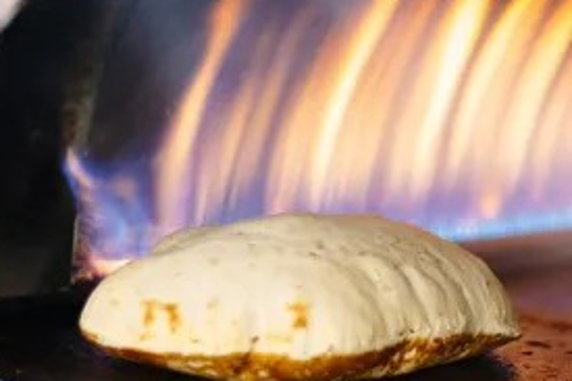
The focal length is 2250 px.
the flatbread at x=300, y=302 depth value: 911 millimetres.
